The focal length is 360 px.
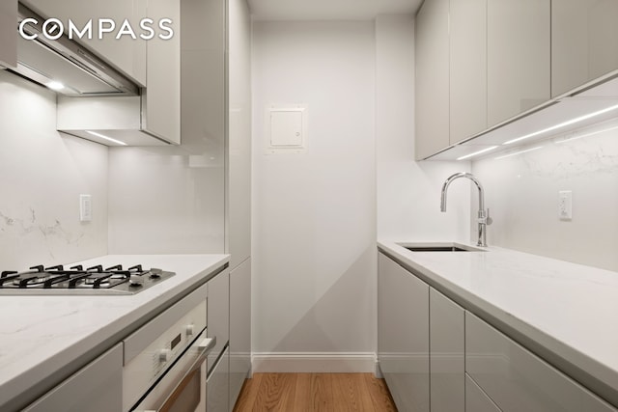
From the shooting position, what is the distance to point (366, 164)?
8.50 ft

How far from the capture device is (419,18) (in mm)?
2412

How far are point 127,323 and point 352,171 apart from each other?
200 cm

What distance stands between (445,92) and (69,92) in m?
1.73

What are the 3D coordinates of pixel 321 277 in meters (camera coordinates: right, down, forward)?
(0.09, 0.51, 2.59)

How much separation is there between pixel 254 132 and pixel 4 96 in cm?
151

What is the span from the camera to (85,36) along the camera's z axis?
108cm

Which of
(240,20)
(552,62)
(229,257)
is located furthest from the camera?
(240,20)

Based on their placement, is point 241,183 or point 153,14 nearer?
point 153,14

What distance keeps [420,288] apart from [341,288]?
44.6 inches

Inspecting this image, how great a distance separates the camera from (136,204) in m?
1.85

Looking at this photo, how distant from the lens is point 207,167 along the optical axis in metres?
1.84

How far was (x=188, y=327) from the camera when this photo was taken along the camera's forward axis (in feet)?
3.99

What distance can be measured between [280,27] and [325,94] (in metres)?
0.57

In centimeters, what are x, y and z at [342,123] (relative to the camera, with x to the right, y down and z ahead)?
(24, -60, 260)

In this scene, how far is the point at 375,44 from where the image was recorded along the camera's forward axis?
2.58 m

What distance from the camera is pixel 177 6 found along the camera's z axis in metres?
1.72

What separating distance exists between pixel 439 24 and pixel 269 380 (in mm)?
2451

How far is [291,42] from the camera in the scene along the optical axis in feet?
8.48

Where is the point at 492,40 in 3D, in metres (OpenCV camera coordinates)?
(0.70, -0.63, 1.38)

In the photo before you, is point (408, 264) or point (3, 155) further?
point (408, 264)

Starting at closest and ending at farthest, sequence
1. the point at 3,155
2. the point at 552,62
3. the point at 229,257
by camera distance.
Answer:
the point at 552,62 → the point at 3,155 → the point at 229,257
